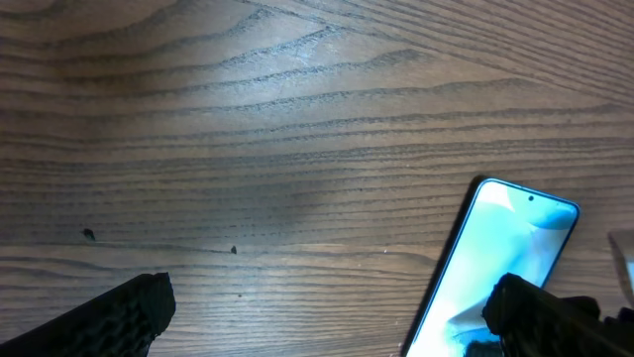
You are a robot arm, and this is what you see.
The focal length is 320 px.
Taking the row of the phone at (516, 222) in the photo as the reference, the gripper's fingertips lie below it.
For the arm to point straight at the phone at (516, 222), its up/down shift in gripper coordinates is 58 millimeters down.
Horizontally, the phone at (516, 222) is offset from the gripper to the right.
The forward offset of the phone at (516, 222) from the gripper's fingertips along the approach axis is 123 millimeters.
